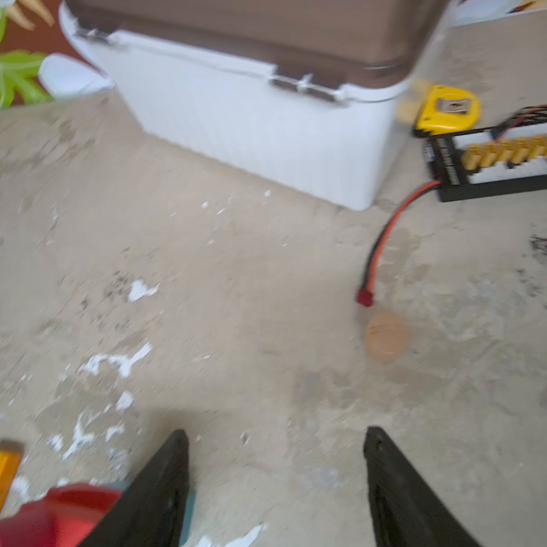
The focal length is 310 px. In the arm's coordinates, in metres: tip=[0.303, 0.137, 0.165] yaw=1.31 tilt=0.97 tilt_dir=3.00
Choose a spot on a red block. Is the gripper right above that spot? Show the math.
Red block: pixel (64, 511)
Where the gripper would land: (309, 447)
Offset right in the picture ≈ -0.123 m
Offset up in the picture ≈ -0.027 m
Picture right, in the arm's axes = (cos(yaw), sin(yaw)) = (cos(1.31), sin(1.31)) = (0.258, 0.966)
Picture up, in the arm's axes = (-sin(yaw), cos(yaw)) = (-0.966, 0.258)
Move = offset right × picture right + offset up × picture up = -0.123 × (0.258, 0.966) + (-0.027) × (-0.966, 0.258) = (-0.006, -0.126) m
Target = tip + move = (0.303, 0.137) + (-0.006, -0.126) = (0.297, 0.011) m
Distance to move = √((-0.006)² + (-0.126)²) = 0.126 m
Lined up (within 0.02 m)? 0.126 ≥ 0.02, so no
